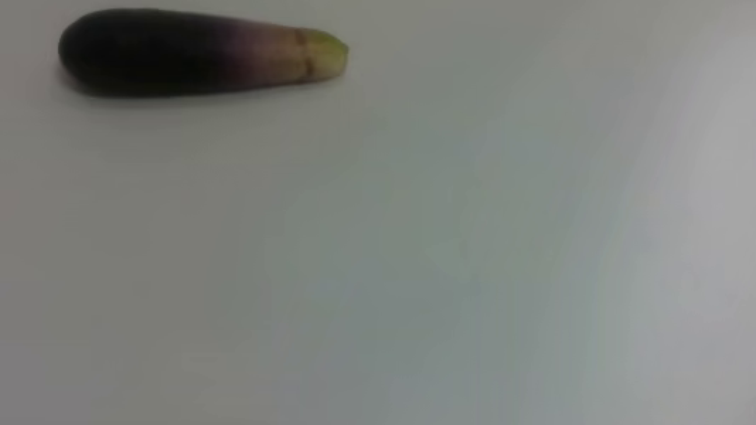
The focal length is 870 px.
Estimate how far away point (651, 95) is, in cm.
51.7
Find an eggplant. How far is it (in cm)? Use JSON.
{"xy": [130, 53], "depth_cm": 46.7}
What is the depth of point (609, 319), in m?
0.430
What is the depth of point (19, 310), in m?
0.416
